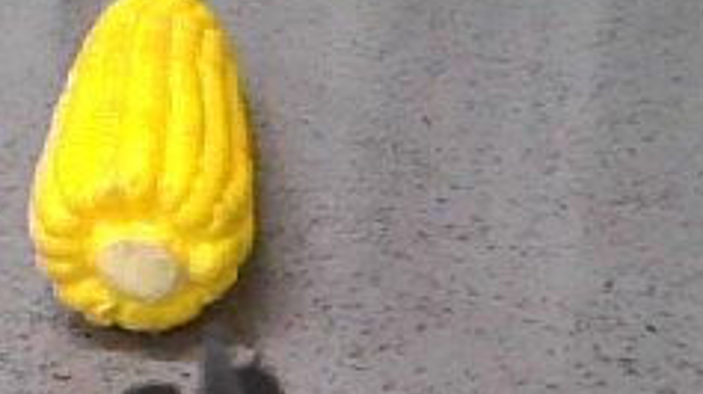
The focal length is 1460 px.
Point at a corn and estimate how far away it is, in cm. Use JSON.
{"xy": [146, 152], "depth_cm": 31.8}
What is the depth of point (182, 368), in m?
0.318
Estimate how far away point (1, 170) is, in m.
0.417
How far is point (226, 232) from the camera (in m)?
0.316
